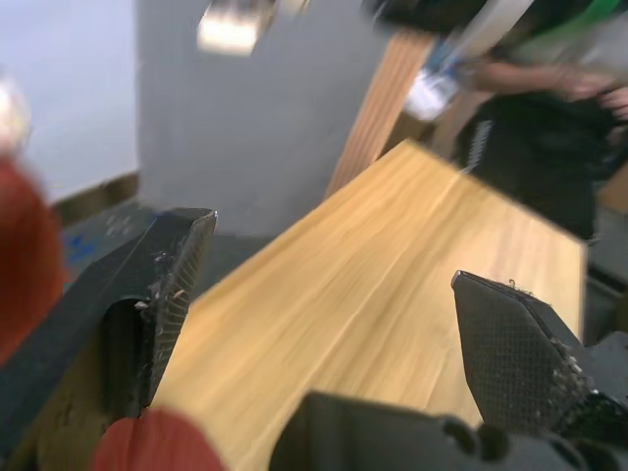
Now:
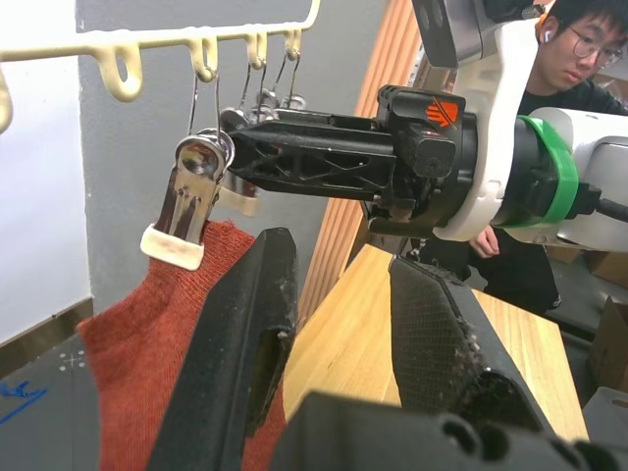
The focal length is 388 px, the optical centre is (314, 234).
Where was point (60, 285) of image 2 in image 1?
[108, 154]
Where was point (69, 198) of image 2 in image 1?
[117, 69]
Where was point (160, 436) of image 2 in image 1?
on the gripper
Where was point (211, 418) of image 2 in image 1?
on the gripper
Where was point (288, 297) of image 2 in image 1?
on the gripper
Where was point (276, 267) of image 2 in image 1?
on the gripper
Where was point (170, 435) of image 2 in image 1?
on the gripper
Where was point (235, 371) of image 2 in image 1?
on the gripper
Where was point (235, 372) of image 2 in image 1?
on the gripper
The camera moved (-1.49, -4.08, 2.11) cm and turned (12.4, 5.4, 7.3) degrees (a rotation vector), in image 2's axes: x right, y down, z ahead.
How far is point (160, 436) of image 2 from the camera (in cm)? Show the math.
Same point in image 1: it moves with the camera, so can't triangulate
Depth by eye ≈ 4.6 cm
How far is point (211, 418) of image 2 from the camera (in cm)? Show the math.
Same point in image 1: it moves with the camera, so can't triangulate
Depth by eye ≈ 4.6 cm
